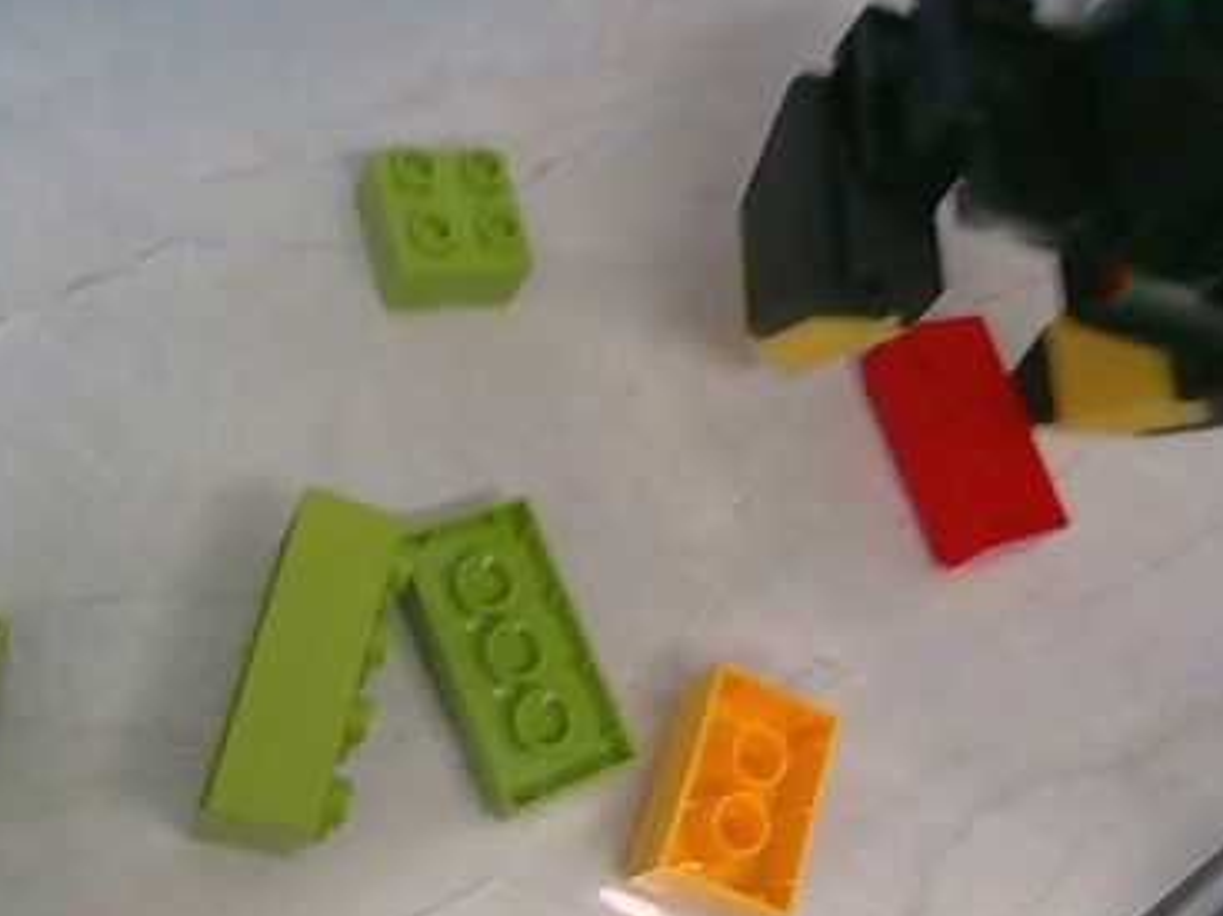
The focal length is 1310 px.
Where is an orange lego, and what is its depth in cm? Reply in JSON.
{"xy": [734, 791], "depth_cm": 28.3}
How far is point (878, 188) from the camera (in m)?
0.267
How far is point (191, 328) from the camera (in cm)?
28.0
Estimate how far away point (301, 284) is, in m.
0.295
